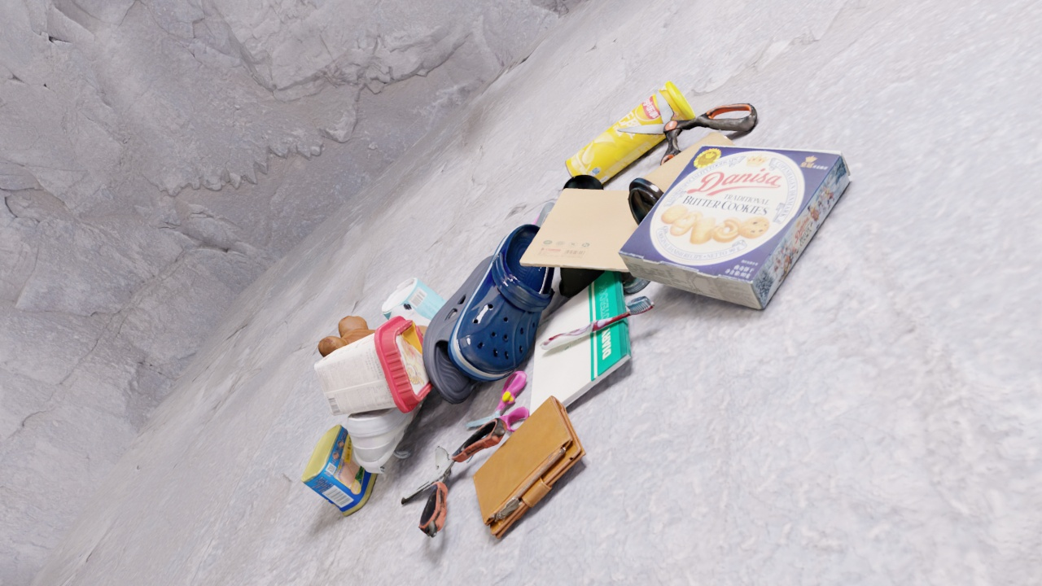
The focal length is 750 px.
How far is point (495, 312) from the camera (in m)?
0.939
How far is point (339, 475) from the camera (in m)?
1.036
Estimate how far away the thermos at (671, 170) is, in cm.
94.1
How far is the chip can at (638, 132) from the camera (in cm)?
121.2
